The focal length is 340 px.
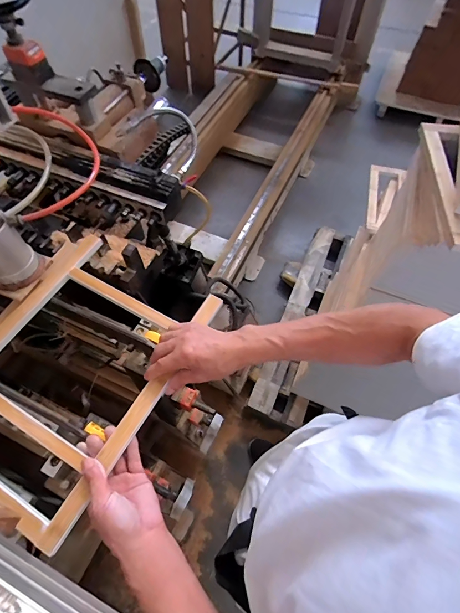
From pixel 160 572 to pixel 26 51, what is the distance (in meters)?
0.94

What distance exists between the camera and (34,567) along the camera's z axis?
0.26m

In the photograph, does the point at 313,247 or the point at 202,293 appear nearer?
the point at 202,293

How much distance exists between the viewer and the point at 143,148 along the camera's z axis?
2.892ft

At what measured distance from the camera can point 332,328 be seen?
1.465 ft

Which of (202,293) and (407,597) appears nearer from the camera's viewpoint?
(407,597)

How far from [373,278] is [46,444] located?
0.65 metres

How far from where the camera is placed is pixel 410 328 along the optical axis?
405 mm

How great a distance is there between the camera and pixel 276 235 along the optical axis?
2177 millimetres

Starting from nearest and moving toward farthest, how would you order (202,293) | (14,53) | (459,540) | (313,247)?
(459,540)
(14,53)
(202,293)
(313,247)

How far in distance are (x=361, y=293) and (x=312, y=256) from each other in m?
1.19

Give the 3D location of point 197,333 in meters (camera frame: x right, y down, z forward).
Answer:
(-0.047, 0.038, 0.471)

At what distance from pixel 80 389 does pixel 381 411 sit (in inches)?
50.26

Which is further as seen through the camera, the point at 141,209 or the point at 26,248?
the point at 141,209

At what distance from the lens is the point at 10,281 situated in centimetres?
53.3

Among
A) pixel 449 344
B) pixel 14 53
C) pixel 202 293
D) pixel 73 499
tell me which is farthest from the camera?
pixel 202 293

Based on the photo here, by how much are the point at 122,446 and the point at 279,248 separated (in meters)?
1.73

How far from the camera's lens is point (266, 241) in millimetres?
2035

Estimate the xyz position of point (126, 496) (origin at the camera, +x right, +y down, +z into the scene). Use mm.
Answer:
(-133, 244, 422)

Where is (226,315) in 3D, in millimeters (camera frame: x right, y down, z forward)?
(-13, 37, 1268)

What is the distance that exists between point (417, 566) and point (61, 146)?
92.8 cm

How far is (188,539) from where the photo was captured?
1.24 meters

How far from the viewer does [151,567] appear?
367 mm
